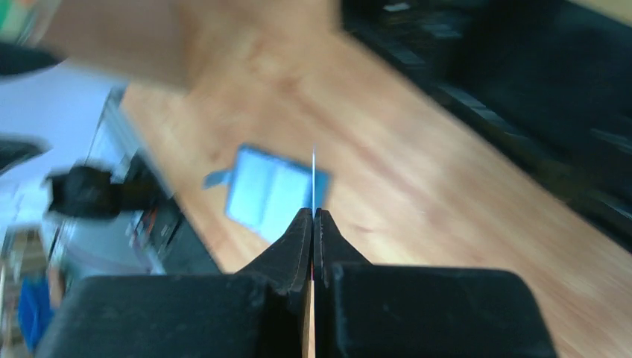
The camera's distance to the surface at 232,40 is greater than its distance to the surface at 415,64 by 21.1 centimetres.
Out of the surface at 215,164 and the surface at 361,159, closest to the camera is the surface at 361,159.
Ranking the surface at 381,132 and the surface at 592,215 by depth, the farther comes out as the surface at 381,132.
